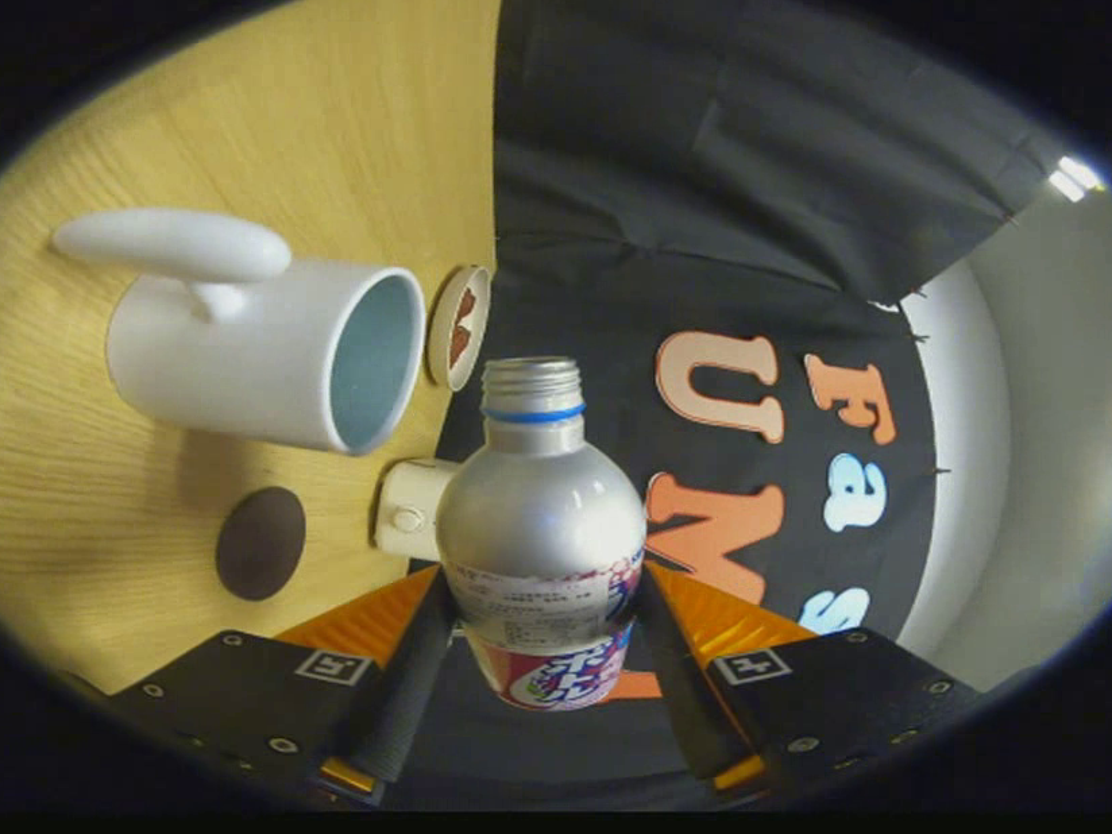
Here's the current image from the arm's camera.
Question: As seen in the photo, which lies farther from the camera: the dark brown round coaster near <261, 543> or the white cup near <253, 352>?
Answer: the dark brown round coaster

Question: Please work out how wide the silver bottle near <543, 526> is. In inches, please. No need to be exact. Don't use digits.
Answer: two inches

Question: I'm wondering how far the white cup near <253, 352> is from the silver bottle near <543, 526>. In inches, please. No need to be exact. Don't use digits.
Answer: three inches

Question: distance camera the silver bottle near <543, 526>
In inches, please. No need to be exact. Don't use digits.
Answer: four inches

